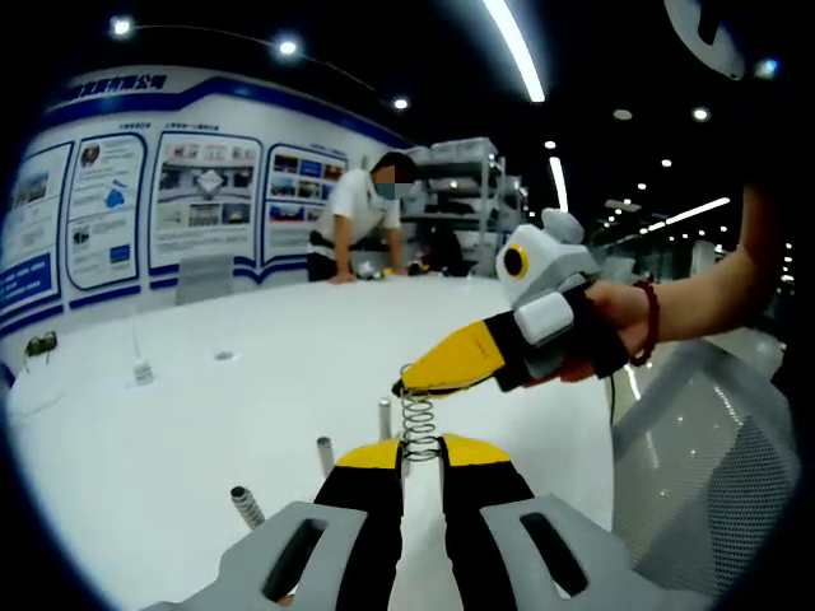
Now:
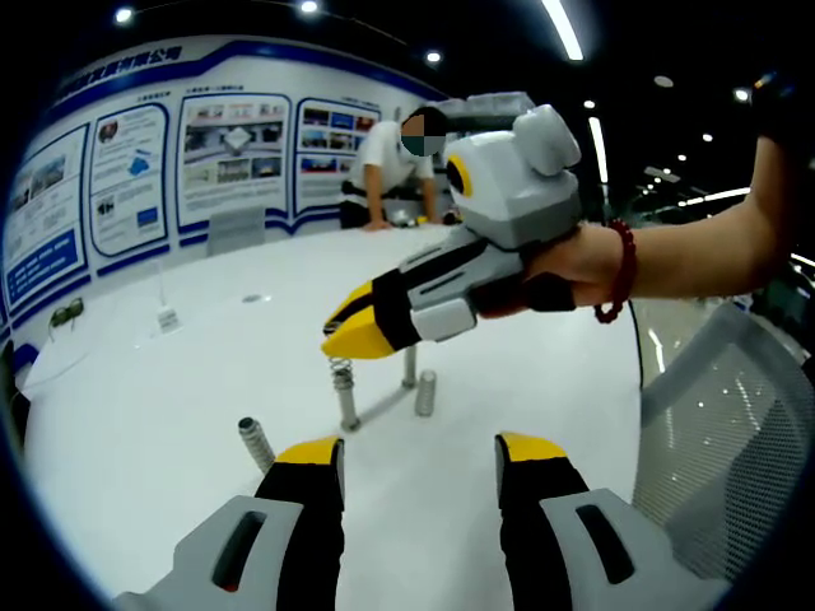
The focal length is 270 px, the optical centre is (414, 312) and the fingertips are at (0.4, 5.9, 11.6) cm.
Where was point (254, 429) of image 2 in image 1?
[246, 497]
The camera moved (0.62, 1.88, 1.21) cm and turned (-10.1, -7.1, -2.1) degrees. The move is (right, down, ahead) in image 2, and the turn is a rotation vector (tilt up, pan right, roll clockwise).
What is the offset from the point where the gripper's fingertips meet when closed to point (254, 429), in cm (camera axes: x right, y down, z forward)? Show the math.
Match in image 1: (246, 497)
Lens distortion: too large to triangulate
Depth by eye ~ 13.3 cm
Right of the camera ~ -9.8 cm
Down from the camera ~ 7.2 cm
Offset = (right, down, depth) - fingertips = (-9.8, 7.2, 13.3) - (0.4, 5.9, 11.6) = (-10.2, 1.3, 1.7) cm
Would closing now pinch that exact spot? no
